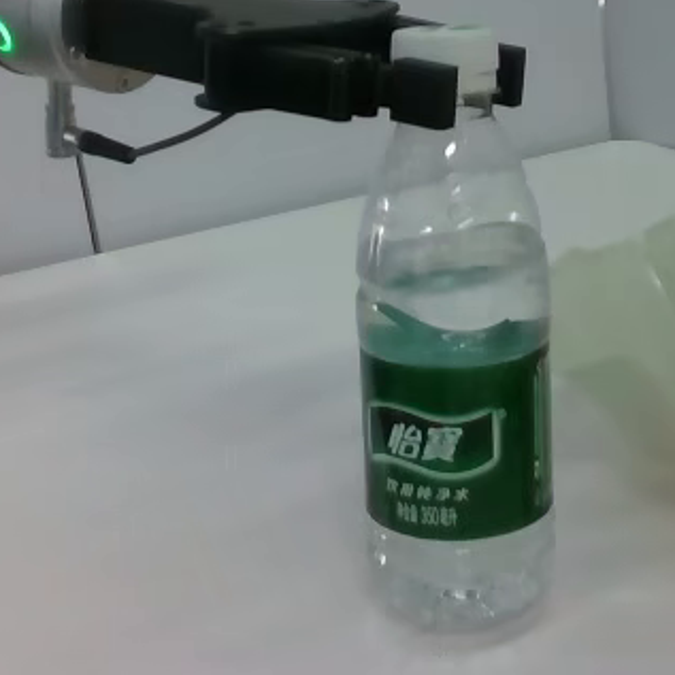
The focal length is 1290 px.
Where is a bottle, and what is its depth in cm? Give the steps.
Pixel: (450, 243)
Edges: (447, 27), (459, 628)
Apparent size = √((459 − 447)² + (628 − 27)²) = 601 px
True size ≈ 18.1 cm
Depth = focal length × true size / apparent size = 1290 × 18.1 / 601 = 38.9 cm
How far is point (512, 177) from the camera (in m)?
0.38
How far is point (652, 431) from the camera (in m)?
0.46
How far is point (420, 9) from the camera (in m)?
0.94
